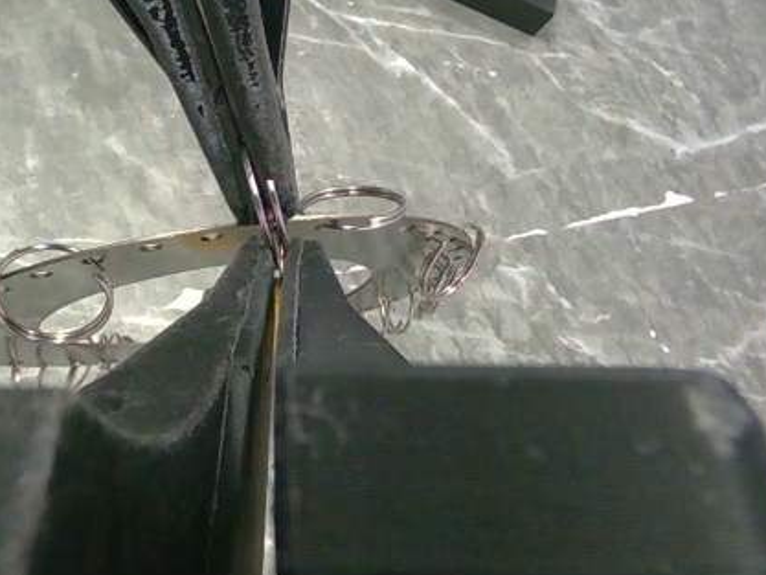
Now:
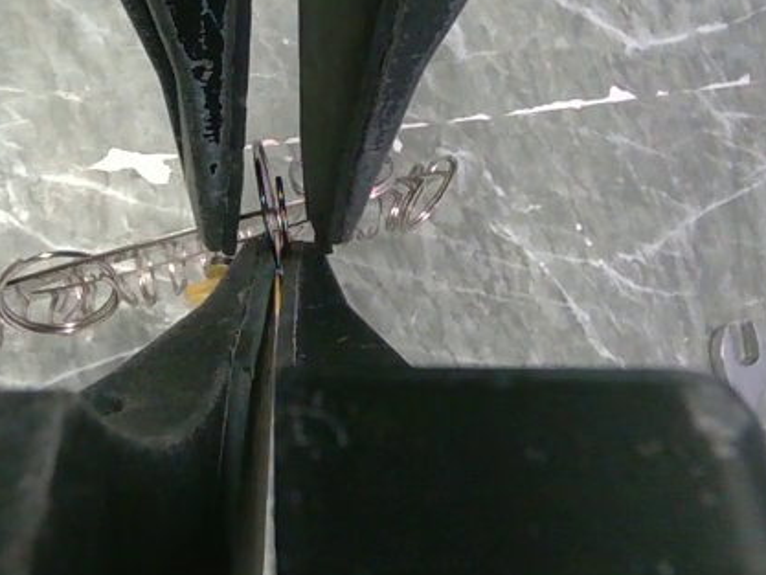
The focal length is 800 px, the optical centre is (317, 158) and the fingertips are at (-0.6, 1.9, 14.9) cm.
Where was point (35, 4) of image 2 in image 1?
[110, 163]
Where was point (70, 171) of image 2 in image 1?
[147, 312]
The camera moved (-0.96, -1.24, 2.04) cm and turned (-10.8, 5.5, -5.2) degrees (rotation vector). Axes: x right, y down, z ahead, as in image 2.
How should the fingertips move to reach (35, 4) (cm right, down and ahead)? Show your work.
In image 1: (110, 163)
Lens distortion: small
Corrected for the turn = (110, 163) rotated by (10.8, -5.5, 5.2) degrees = (28, -15)
Disparity in y = -15 - 4 = -19 px
Pixels from centre = -15 - 158 = -173 px
Depth = (focal length · move down - pixels from centre · move ahead) / disparity = (800 · (-1.24) - (-173) · 2.04) / (-19) = (-992 - (-352.92)) / (-19) = -639.08 / (-19) = 33.6 cm
Right of the camera = (x - centre x) · depth / focal length = (35 - 317) · 33.6 / 800 = -11.8 cm
Down from the camera = (y - centre y) · depth / focal length = (4 - 158) · 33.6 / 800 = -6.5 cm
Offset = (right, down, depth) - fingertips = (-11.8, -6.5, 33.6) - (-0.6, 1.9, 14.9) = (-11.2, -8.4, 18.7) cm
Is that point where the fingertips would close? no
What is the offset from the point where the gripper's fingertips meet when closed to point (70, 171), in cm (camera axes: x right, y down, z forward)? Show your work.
In image 1: (147, 312)
Lens distortion: small
Corrected for the turn = (147, 312) rotated by (10.8, -5.5, 5.2) degrees = (62, 142)
Disparity in y = 142 - 171 = -29 px
Pixels from centre = 142 - 158 = -16 px
Depth = (focal length · move down - pixels from centre · move ahead) / disparity = (800 · (-1.24) - (-16) · 2.04) / (-29) = (-992 - (-32.64)) / (-29) = -959.36 / (-29) = 33.1 cm
Right of the camera = (x - centre x) · depth / focal length = (70 - 317) · 33.1 / 800 = -10.2 cm
Down from the camera = (y - centre y) · depth / focal length = (171 - 158) · 33.1 / 800 = 0.5 cm
Offset = (right, down, depth) - fingertips = (-10.2, 0.5, 33.1) - (-0.6, 1.9, 14.9) = (-9.6, -1.4, 18.2) cm
Is that point where the fingertips would close? no
